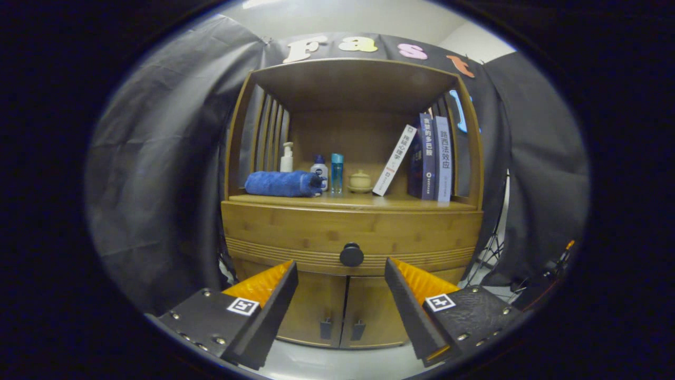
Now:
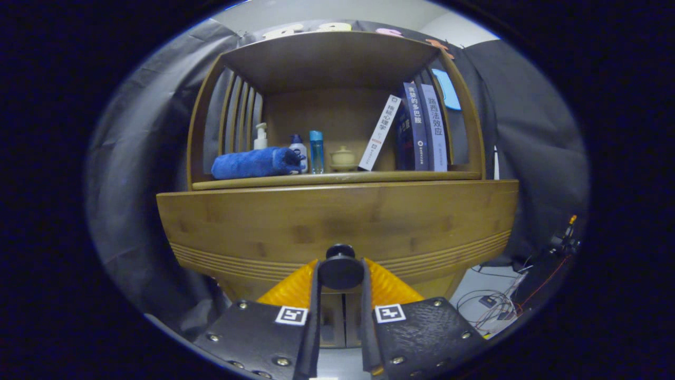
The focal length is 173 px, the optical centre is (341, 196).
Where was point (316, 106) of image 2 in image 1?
[339, 128]
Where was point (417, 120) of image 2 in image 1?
[429, 152]
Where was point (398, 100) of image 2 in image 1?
[414, 130]
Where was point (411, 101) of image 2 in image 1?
[424, 133]
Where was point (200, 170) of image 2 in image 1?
[235, 184]
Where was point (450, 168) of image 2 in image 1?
[453, 198]
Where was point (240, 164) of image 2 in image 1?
[272, 185]
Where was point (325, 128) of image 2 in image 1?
[346, 150]
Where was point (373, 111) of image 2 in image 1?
[390, 136]
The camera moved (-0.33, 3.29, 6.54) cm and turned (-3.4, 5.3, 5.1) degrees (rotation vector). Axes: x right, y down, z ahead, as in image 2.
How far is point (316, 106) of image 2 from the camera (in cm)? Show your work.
In image 1: (339, 128)
Lens distortion: too large to triangulate
Depth ≈ 54.1 cm
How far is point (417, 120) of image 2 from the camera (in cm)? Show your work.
In image 1: (429, 152)
Lens distortion: too large to triangulate
Depth ≈ 34.5 cm
